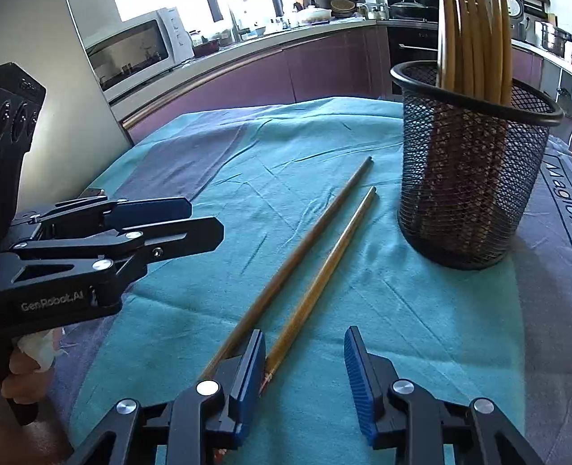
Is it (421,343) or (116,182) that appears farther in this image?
(116,182)

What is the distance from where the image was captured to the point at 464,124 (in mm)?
83

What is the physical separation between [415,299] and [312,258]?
0.062 meters

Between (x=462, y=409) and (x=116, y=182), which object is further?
(x=116, y=182)

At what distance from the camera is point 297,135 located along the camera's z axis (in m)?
0.271

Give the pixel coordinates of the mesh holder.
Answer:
[471,174]

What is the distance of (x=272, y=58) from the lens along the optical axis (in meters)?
0.889

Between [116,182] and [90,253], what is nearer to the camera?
[90,253]

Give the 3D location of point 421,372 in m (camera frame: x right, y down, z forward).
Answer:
(0.059, 0.060, 0.097)

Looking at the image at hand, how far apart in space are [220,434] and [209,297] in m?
0.102

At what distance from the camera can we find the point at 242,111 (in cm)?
39.9

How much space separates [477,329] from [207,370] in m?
0.133

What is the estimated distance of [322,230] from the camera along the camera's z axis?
0.171 meters

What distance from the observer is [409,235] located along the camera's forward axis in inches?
5.89

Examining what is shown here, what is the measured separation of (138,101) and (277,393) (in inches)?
26.97

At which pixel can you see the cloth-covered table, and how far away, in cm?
(413, 340), 10.9 cm

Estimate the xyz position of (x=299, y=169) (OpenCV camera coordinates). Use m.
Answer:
(0.011, -0.053, 0.228)

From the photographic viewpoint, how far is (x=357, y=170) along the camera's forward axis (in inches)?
8.03

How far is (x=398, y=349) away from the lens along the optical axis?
0.355ft
